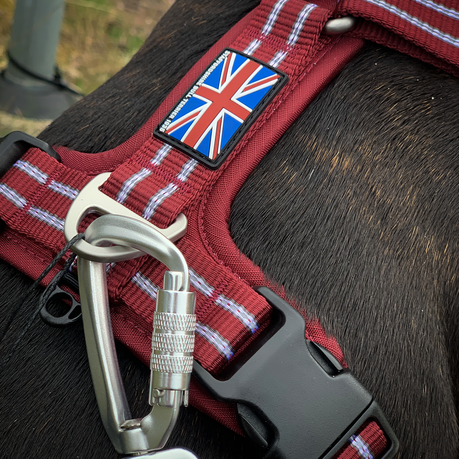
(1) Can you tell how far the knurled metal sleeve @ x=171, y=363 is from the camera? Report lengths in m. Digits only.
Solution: 0.311
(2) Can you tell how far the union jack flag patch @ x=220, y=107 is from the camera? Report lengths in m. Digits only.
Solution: 0.363
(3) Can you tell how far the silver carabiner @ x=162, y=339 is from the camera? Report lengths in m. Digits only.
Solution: 0.313
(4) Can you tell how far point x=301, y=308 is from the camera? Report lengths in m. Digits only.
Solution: 0.345
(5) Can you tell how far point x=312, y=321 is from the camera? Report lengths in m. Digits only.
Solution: 0.343
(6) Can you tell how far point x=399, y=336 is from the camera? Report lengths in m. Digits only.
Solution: 0.353
